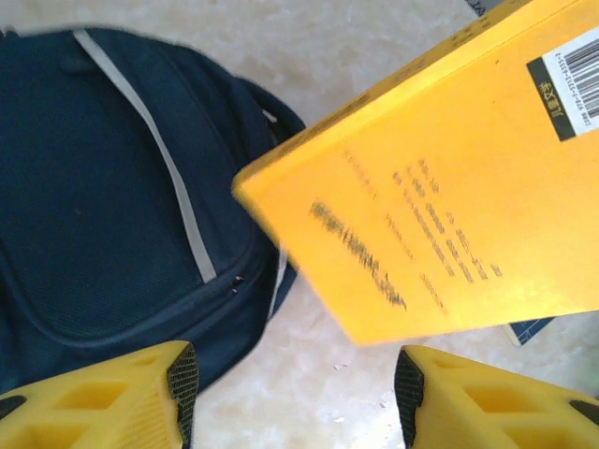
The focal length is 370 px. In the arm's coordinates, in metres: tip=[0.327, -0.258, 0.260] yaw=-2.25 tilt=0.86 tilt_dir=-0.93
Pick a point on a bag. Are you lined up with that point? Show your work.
Bag: pixel (132, 252)
Going straight down, the gripper lands at: (222, 365)
Gap right in the image ≈ -0.067 m
Gap up in the image ≈ 0.068 m
Image right, in the arm's axes = (cos(yaw), sin(yaw)) = (cos(-2.25), sin(-2.25)) = (-0.628, -0.778)
Image up, in the arm's axes = (-sin(yaw), cos(yaw)) = (0.778, -0.628)
Move = gap right · image right + gap up · image up = -0.067 · (-0.628, -0.778) + 0.068 · (0.778, -0.628) = (0.095, 0.009) m
New position = tip + move = (0.327, -0.258) + (0.095, 0.009) = (0.422, -0.249) m
Distance to move = √(0.095² + 0.009²) = 0.095 m
Lined up (within 0.02 m)? 0.095 ≥ 0.02, so no
